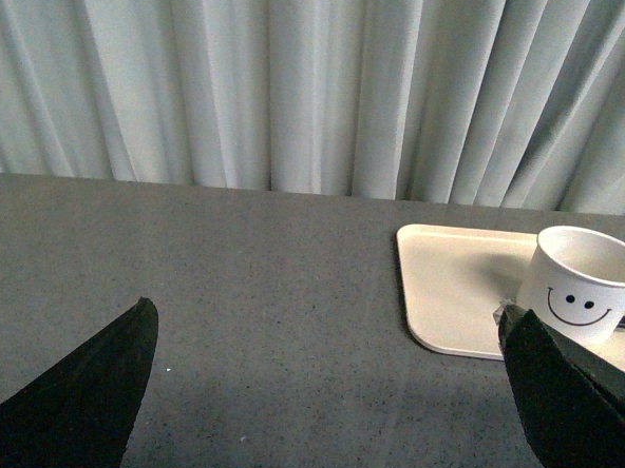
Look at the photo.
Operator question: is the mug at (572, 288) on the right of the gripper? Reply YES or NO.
YES
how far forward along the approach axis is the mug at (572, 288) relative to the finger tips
20.6 centimetres
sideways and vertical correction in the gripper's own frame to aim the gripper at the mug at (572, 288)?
right 23.7 centimetres and down 15.6 centimetres
